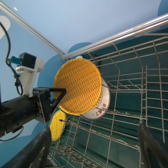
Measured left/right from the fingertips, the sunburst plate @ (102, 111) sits 1.9 inches right.
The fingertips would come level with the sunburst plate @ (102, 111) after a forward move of 9.5 inches.
